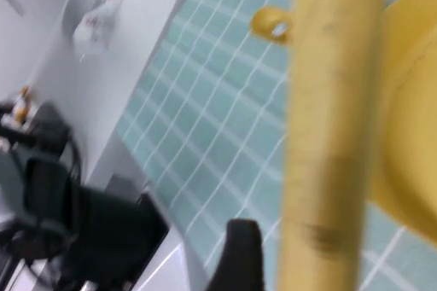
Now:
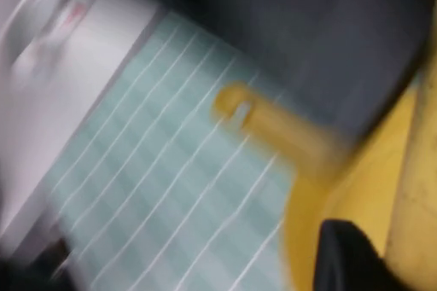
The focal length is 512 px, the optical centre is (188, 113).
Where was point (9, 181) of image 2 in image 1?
[86, 136]
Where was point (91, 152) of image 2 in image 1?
[155, 96]
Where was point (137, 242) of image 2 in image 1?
[204, 171]
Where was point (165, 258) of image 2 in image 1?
[231, 180]
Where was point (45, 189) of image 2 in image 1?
[118, 138]
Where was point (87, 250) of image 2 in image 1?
[160, 185]
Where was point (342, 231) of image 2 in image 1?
on the gripper
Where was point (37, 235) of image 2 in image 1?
[115, 180]
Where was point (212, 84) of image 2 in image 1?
hidden
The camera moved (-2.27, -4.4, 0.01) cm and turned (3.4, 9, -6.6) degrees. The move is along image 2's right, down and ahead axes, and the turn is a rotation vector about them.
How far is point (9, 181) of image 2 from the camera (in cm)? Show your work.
In image 1: (86, 136)
Lens distortion: small
With the camera's turn undone = (86, 136) rotated by (-3.4, -9, 6.6) degrees = (-5, 151)
Shift in y = 151 - 181 = -30 px
Pixels from centre = 151 - 113 = 38 px
Depth = (focal length * move down - pixels from centre * move ahead) / shift = (512 * (-4.4) - 38 * 0.01) / (-30) = (-2252.8 - 0.38) / (-30) = -2253.18 / (-30) = 75.1 cm
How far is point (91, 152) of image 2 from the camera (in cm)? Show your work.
In image 1: (155, 96)
Lens distortion: small
With the camera's turn undone = (155, 96) rotated by (-3.4, -9, 6.6) degrees = (73, 118)
Shift in y = 118 - 152 = -34 px
Pixels from centre = 118 - 113 = 5 px
Depth = (focal length * move down - pixels from centre * move ahead) / shift = (512 * (-4.4) - 5 * 0.01) / (-34) = (-2252.8 - 0.05) / (-34) = -2252.85 / (-34) = 66.3 cm
